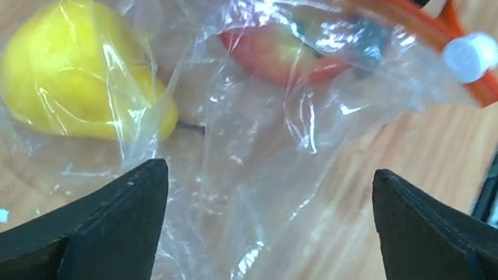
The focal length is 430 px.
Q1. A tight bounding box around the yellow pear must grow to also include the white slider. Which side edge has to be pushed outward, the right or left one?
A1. Right

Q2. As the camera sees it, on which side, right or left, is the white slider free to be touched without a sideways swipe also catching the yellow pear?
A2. Right

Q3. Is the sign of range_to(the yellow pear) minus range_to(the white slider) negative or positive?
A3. Positive

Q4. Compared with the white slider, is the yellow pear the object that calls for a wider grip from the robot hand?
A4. Yes

